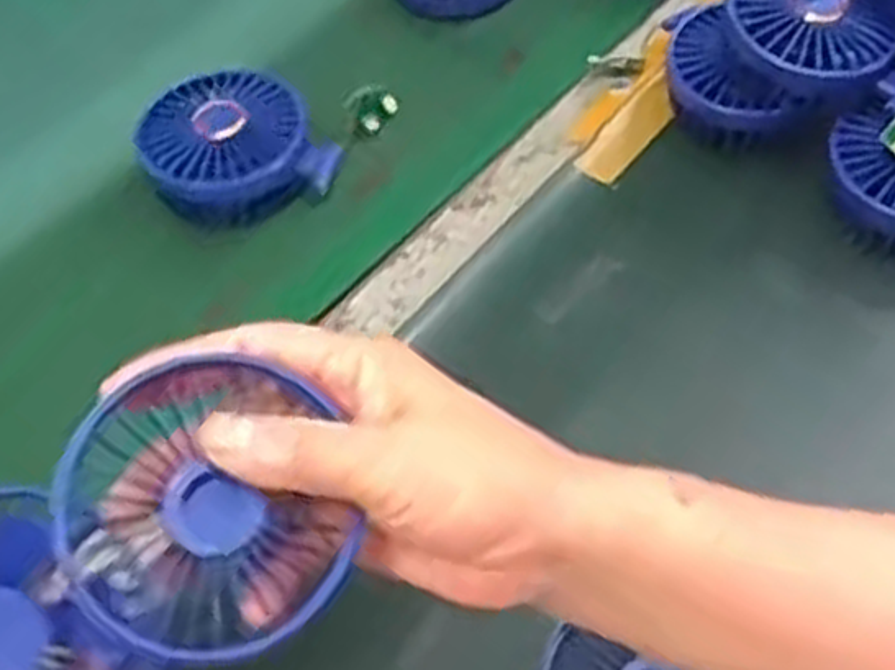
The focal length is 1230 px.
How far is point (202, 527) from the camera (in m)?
0.356
